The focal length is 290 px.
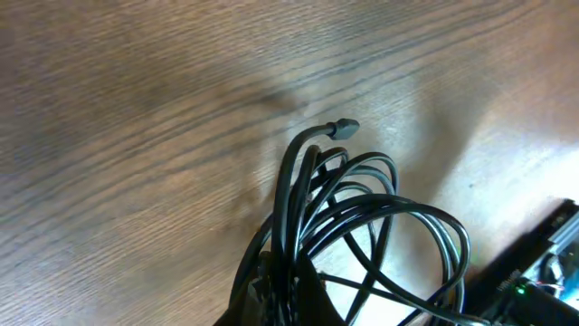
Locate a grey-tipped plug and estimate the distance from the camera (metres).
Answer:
(342,129), 0.189 metres

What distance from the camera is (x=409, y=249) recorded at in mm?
287

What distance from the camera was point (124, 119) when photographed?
0.137m

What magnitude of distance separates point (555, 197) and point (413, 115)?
36.6 centimetres

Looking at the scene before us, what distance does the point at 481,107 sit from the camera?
0.268 m

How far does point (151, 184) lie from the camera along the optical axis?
0.152 metres

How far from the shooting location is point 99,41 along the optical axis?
0.407ft

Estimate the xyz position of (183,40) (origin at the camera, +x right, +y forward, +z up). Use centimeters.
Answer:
(-5.1, 13.8, 5.8)

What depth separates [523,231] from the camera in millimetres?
413

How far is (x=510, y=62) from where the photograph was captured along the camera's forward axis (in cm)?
26.7

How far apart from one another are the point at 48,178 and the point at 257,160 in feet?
0.329

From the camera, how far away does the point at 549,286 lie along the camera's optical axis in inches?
16.37

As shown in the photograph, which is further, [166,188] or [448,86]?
[448,86]

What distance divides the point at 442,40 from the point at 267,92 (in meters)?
0.147

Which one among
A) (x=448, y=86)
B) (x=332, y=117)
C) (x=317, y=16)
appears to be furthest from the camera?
(x=448, y=86)

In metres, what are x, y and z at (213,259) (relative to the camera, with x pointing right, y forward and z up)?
(-0.048, 0.184, -0.060)

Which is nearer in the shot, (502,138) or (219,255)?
(219,255)
